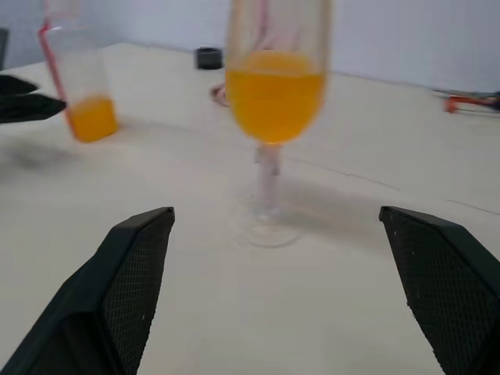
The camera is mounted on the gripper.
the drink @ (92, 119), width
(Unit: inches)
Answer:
~2.2 in.
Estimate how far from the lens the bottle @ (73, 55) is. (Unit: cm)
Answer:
~35.2 cm.
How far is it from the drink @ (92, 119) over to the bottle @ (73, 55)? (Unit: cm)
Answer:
~7.7 cm.
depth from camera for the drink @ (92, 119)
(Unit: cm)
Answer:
~39.5 cm.
